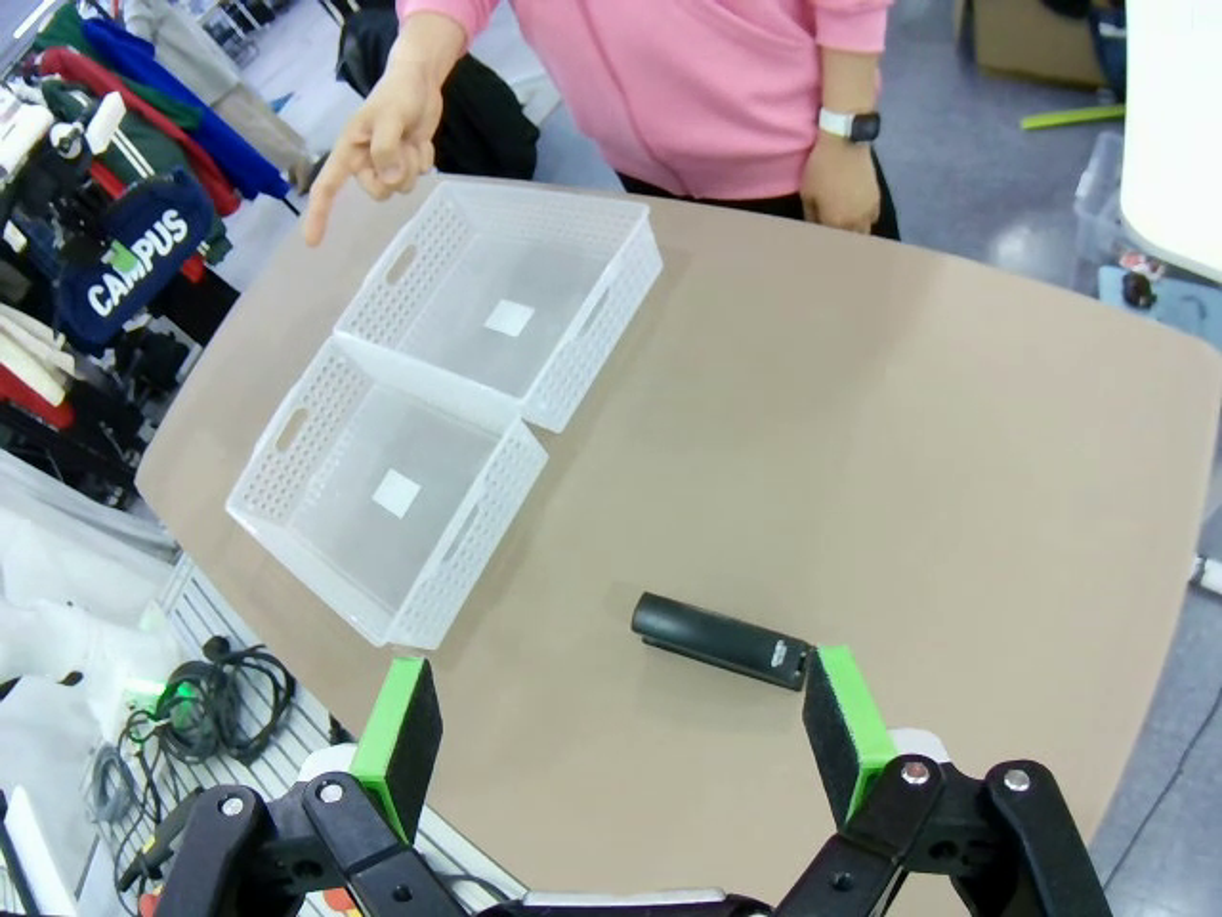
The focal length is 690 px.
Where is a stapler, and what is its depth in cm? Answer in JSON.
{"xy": [715, 640], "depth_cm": 42.8}
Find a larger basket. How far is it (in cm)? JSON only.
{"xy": [468, 556], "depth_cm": 54.3}
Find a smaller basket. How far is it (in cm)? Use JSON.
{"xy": [571, 363], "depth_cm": 56.7}
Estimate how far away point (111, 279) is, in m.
0.572
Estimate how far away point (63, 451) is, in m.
1.710
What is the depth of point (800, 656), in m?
0.417
